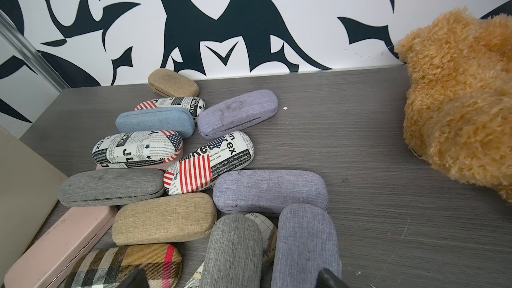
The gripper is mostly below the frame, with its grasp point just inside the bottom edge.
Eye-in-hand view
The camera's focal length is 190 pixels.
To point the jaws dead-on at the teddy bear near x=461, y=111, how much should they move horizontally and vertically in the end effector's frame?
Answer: Right: 18 cm / up: 6 cm
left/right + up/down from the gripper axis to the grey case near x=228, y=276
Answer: Left: 1 cm / down: 8 cm
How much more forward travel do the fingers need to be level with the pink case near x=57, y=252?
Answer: 14 cm
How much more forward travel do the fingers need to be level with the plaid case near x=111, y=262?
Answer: 11 cm
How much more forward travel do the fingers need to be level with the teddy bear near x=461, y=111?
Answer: 9 cm
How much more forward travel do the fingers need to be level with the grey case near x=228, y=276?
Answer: 6 cm
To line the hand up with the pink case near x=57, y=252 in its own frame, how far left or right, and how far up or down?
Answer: Left: 26 cm / down: 14 cm
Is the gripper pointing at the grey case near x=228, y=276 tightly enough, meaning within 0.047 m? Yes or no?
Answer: No
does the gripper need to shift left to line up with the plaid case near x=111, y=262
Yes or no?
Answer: Yes
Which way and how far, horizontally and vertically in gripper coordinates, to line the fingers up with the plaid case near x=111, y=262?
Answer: Left: 16 cm / down: 13 cm
